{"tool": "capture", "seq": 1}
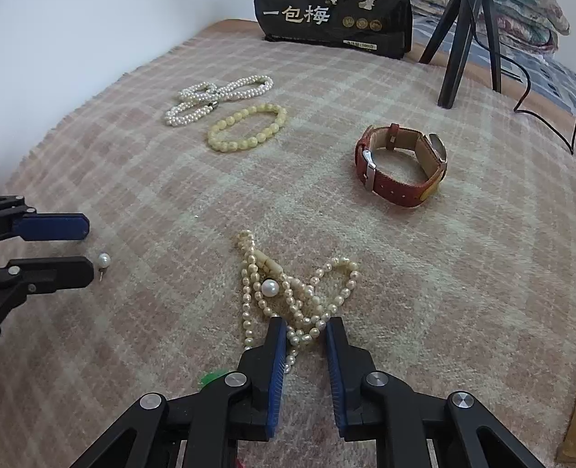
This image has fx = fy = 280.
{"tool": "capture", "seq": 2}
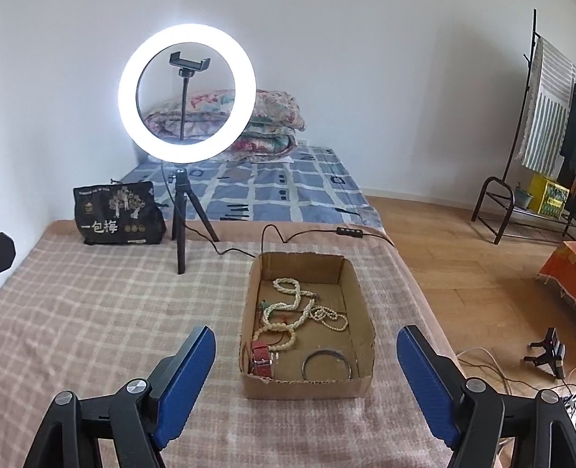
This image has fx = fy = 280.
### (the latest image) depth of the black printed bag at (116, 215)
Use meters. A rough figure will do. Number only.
0.57

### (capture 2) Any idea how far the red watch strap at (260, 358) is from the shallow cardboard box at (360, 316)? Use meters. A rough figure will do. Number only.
0.17

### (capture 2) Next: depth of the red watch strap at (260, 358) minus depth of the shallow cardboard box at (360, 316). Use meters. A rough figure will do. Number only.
-0.09

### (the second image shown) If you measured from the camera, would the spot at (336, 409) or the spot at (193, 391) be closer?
spot at (193, 391)

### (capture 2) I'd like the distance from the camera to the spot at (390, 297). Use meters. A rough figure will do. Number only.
0.50

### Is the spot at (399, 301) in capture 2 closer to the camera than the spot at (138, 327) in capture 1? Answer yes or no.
no

